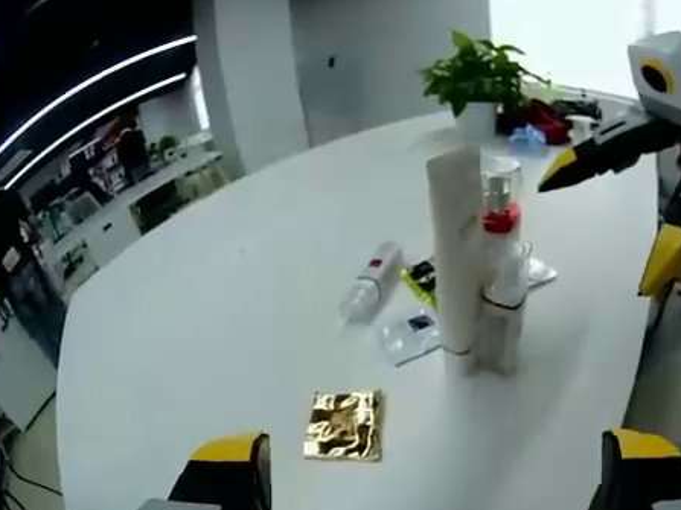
Of the white round table near (212, 334) and pixel (520, 52), the camera is farther from pixel (520, 52).
The potted plant near (479, 78) and pixel (520, 52) sit about 29 cm from each other.
Compared with the gold sachet near (345, 423), the green-black sachet near (418, 276) is farther from the lens by 14 cm.
Between the small white tube near (369, 280) and the tall white tube near (453, 259), the one that comes first in depth is the tall white tube.
Between the potted plant near (479, 78) and the small white bottle near (506, 317), the nearer to the camera turns out to be the small white bottle.
Pixel (229, 153) appears at a camera distance of 266 cm.
The image puts pixel (444, 197) at a depth of 17 cm.
